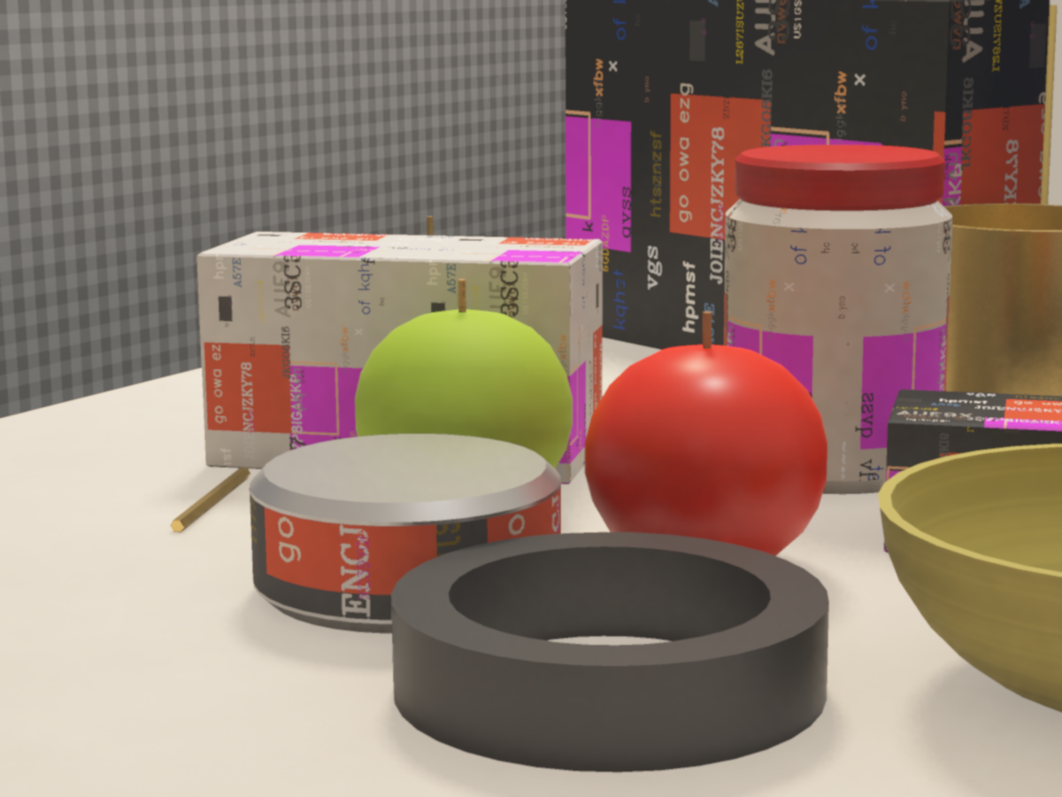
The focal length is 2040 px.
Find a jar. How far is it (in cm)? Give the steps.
Location: (842, 285)
Opposite edges: (835, 493), (839, 144)
Size in the image = √((839 - 835)² + (493 - 144)²) = 349 px
Actual size ≈ 11.5 cm
Distance from the camera = focal length · actual size / size in the image = 2040 · 11.5 / 349 = 67.2 cm
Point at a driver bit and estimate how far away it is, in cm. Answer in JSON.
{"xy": [210, 499], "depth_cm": 64.8}
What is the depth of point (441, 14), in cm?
130.1
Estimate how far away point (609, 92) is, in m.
0.907
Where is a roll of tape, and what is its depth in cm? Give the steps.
Location: (610, 685)
Opposite edges: (392, 652), (827, 652)
Size in the image = 827 - 392 = 435 px
Actual size ≈ 10.0 cm
Distance from the camera = focal length · actual size / size in the image = 2040 · 10.0 / 435 = 46.9 cm
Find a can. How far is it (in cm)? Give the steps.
Location: (386, 517)
Opposite edges: (251, 533), (559, 533)
Size in the image = 559 - 251 = 308 px
Actual size ≈ 8.2 cm
Distance from the camera = focal length · actual size / size in the image = 2040 · 8.2 / 308 = 54.3 cm
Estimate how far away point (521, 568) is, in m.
0.515
